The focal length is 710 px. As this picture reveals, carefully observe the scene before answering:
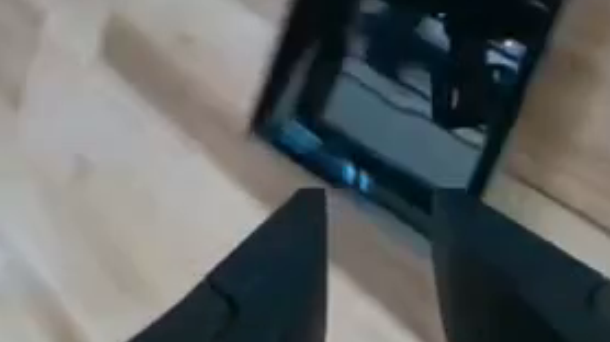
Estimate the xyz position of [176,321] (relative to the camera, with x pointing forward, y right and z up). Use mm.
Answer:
(68, -12, -14)

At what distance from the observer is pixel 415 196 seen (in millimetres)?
160

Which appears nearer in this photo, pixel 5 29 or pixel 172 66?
pixel 172 66

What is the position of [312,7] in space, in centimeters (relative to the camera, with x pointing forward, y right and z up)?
(17.7, 0.2, 4.1)

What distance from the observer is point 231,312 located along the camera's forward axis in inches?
2.72

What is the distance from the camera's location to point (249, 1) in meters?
0.19

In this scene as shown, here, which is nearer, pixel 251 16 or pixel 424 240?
pixel 424 240

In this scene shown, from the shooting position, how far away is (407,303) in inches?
6.46

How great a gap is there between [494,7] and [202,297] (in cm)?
9.9

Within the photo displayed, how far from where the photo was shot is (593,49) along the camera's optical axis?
0.434ft

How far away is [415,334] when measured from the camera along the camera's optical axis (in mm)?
163

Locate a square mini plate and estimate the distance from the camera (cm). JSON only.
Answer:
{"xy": [415, 82], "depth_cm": 15.8}

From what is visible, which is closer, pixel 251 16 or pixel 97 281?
pixel 251 16

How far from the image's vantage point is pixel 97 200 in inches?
9.68

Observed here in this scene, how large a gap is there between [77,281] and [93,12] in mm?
94

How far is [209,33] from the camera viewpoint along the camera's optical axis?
205mm

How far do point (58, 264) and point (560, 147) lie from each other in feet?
0.63

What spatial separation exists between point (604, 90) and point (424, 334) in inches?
2.60
